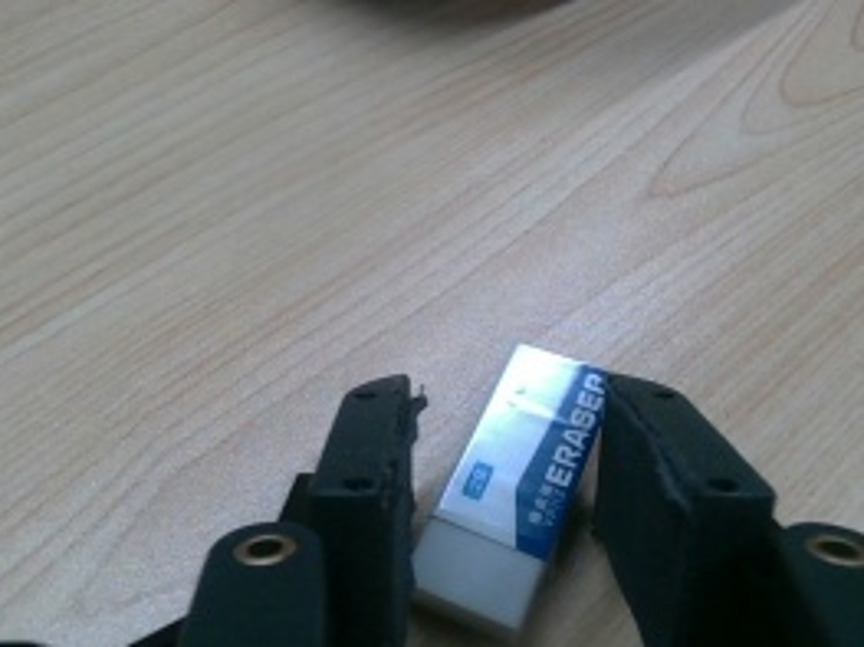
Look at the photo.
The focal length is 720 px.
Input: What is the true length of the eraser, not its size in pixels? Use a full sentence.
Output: Based on the photo, the length of the eraser is estimated at 1.6 inches.
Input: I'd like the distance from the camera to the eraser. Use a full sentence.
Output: From the viewpoint of this photo, the eraser is 4.0 inches away.
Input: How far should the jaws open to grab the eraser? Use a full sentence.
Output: In reality, the eraser is 0.6 inches wide.
